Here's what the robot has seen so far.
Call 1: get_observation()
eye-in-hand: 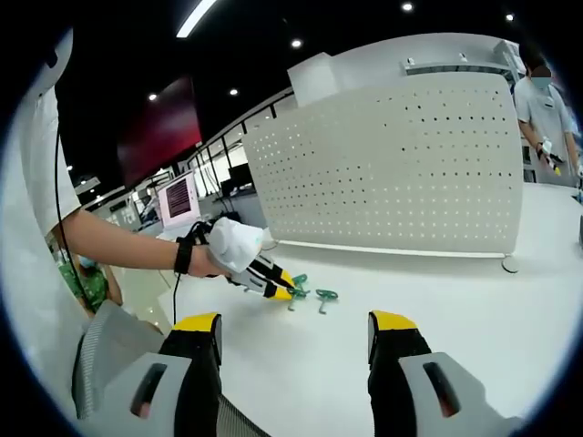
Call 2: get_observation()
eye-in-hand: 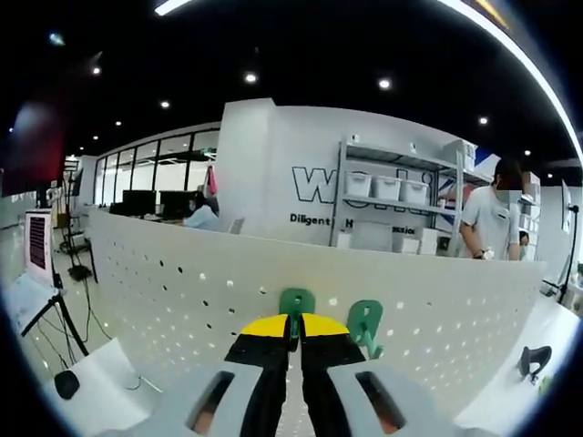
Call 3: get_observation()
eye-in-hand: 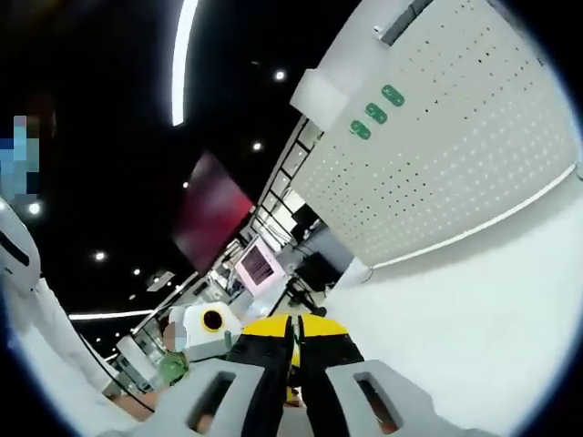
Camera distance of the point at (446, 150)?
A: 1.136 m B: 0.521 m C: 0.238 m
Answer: C
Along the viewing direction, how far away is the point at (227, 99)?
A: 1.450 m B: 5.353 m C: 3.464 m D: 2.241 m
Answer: D
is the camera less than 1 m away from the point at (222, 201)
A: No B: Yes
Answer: B
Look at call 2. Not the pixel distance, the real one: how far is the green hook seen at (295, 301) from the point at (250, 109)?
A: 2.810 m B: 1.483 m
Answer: A
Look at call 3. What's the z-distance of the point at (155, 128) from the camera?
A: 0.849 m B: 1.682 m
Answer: B
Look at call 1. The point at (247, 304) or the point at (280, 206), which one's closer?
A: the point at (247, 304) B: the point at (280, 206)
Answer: A
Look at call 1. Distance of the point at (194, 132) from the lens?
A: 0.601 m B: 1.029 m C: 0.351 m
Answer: A
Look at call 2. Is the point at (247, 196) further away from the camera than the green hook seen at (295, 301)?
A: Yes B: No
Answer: A
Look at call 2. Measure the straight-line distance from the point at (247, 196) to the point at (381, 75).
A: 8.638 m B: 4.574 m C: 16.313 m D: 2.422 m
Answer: D
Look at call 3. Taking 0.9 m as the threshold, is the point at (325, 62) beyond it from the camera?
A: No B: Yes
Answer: B
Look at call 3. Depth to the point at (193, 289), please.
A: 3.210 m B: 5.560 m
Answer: B
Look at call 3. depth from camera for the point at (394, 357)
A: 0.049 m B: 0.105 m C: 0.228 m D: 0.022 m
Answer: C
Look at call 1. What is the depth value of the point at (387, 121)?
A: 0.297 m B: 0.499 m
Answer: A
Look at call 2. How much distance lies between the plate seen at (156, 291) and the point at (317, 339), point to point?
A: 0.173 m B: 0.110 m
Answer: A
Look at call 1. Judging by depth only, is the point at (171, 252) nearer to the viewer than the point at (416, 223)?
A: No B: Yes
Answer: B
